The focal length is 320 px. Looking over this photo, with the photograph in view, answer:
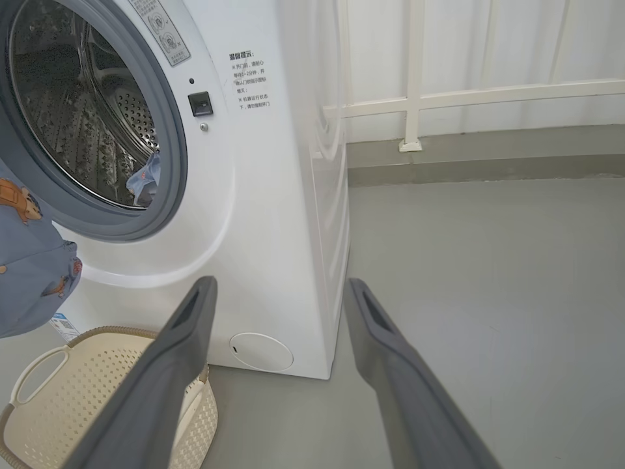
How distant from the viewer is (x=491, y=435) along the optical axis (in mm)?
471

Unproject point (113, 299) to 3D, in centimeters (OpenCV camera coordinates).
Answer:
(-34.5, 11.4, 51.6)

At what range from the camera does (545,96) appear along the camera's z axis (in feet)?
3.31

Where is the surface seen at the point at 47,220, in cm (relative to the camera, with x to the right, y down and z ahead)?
(-27.3, -1.5, 29.4)

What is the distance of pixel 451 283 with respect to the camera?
72.1cm

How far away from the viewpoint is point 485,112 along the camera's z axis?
3.682ft

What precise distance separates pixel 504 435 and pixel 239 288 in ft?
1.39

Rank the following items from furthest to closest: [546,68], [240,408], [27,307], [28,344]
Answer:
1. [546,68]
2. [28,344]
3. [240,408]
4. [27,307]

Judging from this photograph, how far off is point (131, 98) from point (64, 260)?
0.52m

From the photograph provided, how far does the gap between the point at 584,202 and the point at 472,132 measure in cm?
42.1

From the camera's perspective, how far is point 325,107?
46.3cm

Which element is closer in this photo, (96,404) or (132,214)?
(132,214)

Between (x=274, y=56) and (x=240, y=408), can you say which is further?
(x=240, y=408)

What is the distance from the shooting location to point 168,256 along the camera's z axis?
0.45m

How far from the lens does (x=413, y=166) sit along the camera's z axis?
1.06m

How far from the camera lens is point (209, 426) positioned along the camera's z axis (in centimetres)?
47.3

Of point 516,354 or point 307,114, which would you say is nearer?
point 307,114

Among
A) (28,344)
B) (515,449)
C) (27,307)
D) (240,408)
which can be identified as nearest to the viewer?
(27,307)

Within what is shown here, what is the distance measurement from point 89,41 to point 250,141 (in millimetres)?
615

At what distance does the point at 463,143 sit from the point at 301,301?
93.8 centimetres

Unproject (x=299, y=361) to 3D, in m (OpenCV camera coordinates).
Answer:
(-0.021, 0.208, 0.528)

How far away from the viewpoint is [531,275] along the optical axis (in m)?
0.71

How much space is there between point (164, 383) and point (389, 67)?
45.04 inches
